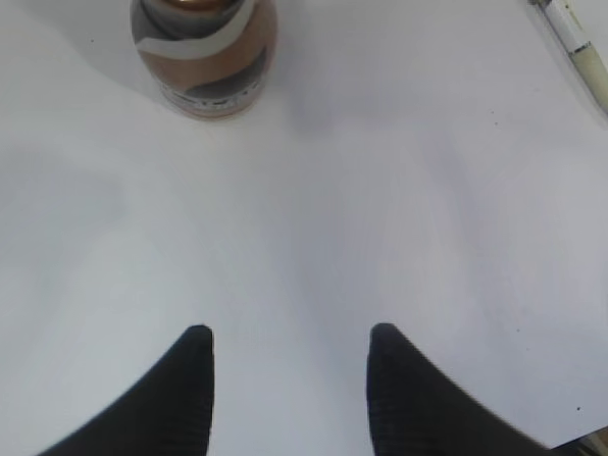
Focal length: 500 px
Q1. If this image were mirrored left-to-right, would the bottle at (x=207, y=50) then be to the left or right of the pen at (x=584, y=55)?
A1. Right.

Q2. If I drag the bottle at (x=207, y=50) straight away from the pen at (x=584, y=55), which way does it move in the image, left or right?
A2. Left.

